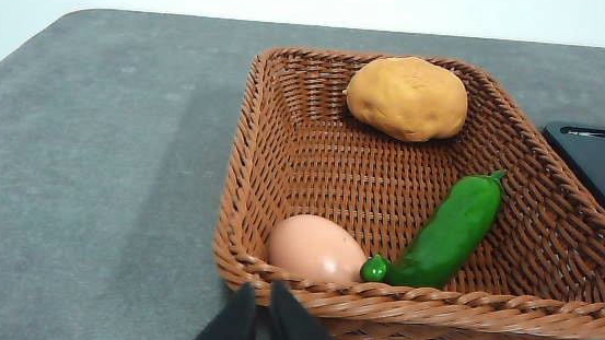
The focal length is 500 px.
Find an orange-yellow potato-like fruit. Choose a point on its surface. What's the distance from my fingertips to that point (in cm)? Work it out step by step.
Where the fingertips would meet: pixel (267, 297), depth ≈ 12.3 cm
Orange-yellow potato-like fruit: pixel (407, 96), depth ≈ 36.9 cm
Forward = object depth − fingertip depth = 36.9 − 12.3 = 24.6 cm
Right of the fingertips ≈ 10.6 cm
Down from the fingertips ≈ -9.0 cm
Distance = √(forward² + right² + down²) = √(24.6² + 10.6² + (-9.0)²) = 28.3 cm
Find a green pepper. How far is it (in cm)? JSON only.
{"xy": [446, 232], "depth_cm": 27.2}
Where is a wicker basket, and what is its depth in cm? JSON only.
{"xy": [266, 149], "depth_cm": 31.7}
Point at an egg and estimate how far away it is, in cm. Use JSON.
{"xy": [317, 250], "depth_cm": 24.0}
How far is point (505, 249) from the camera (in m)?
0.293
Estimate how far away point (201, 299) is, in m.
0.270
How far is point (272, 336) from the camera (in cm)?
11.2
